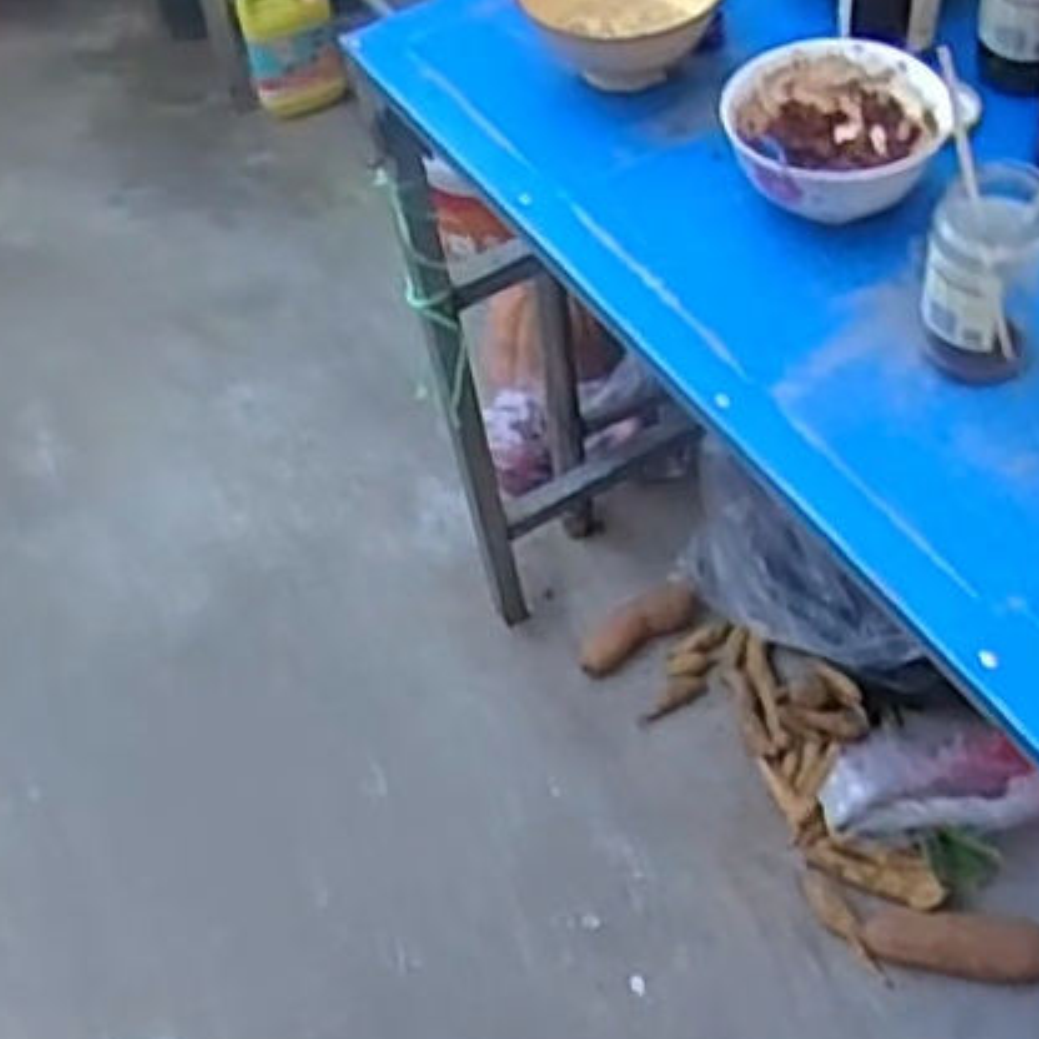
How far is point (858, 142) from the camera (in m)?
0.916
